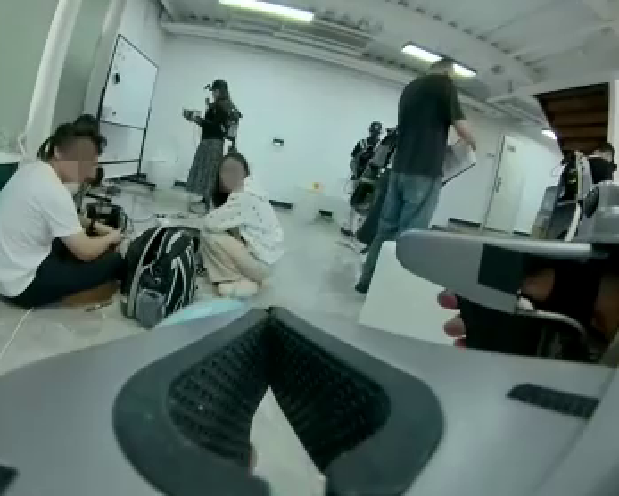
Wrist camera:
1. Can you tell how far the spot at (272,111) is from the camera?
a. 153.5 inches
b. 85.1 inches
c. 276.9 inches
a
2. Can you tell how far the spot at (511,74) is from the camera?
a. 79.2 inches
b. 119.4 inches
b
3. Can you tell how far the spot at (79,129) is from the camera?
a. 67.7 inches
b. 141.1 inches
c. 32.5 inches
c
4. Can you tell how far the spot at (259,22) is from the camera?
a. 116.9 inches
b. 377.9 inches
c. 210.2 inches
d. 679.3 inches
a
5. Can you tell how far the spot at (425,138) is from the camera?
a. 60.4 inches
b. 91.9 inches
a
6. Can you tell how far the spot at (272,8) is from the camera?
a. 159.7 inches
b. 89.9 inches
b
